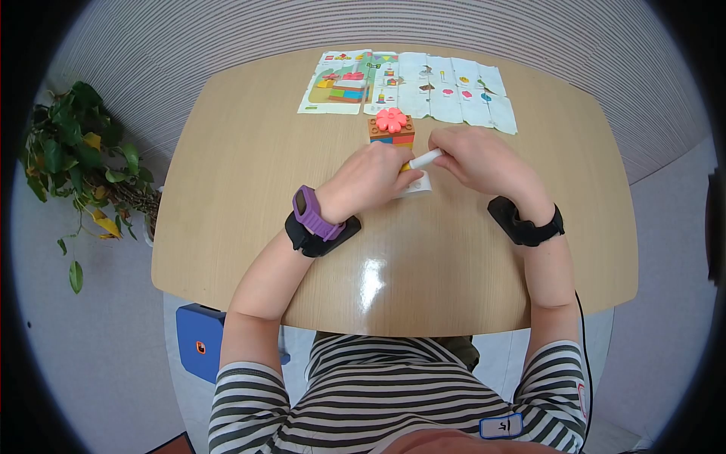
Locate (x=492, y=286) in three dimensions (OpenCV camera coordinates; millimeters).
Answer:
(188, 87, 305)

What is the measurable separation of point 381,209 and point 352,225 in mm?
67

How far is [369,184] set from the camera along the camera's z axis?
0.759 ft

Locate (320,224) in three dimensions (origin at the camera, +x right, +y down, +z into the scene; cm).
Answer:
(-4.5, -0.4, 22.1)

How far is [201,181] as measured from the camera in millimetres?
373

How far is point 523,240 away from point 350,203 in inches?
8.00

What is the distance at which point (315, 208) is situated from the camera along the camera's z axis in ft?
0.72

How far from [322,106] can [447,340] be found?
1.613 ft

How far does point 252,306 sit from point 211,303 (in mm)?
169

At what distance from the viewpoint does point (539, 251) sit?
0.21 meters

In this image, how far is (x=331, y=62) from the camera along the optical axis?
41.0cm

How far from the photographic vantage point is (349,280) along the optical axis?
323 millimetres

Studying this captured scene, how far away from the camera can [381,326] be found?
1.009 feet

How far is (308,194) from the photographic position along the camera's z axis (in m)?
0.23

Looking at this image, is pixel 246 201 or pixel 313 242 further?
pixel 246 201

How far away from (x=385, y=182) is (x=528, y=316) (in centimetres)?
30.8

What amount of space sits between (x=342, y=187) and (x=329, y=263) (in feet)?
0.45

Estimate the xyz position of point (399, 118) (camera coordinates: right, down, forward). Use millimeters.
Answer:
(43, -147, 284)

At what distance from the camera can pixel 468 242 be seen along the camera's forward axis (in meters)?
0.32
